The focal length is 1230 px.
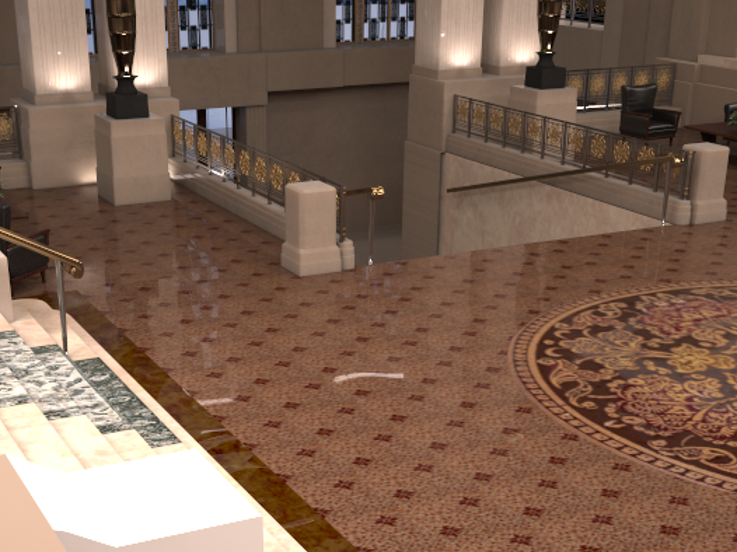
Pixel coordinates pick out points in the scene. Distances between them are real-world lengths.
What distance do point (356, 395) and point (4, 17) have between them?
1515 cm

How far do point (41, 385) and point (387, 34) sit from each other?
19.3 meters

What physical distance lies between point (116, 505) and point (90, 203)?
992 cm

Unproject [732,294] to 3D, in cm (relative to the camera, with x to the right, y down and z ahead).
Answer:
(334, 19, 1157)

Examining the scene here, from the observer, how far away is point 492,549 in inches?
264

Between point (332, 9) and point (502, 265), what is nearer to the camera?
point (502, 265)

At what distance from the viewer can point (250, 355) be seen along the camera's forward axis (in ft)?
32.1

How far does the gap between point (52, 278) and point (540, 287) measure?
4.61m

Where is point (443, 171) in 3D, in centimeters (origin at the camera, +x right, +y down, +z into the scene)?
(108, -147, 1839)

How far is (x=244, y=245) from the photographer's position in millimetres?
13057

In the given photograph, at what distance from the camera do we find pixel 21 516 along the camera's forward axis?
492 centimetres

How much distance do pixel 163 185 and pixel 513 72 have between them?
6.28 metres

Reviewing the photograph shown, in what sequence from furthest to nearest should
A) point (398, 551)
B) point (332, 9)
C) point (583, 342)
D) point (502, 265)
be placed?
point (332, 9), point (502, 265), point (583, 342), point (398, 551)

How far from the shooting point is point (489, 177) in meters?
17.3

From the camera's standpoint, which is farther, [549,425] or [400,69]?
[400,69]

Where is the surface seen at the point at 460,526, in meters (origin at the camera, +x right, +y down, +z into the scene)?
(0.53, 1.43, 6.98)

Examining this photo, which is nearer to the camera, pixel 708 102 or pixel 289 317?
pixel 289 317

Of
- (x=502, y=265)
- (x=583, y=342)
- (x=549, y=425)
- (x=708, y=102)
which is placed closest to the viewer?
(x=549, y=425)

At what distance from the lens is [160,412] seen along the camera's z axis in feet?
28.1

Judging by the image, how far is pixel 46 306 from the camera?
412 inches

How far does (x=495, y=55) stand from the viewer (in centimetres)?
1887

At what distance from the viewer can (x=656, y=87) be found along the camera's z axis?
19035 millimetres

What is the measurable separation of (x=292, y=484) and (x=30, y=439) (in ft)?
5.46
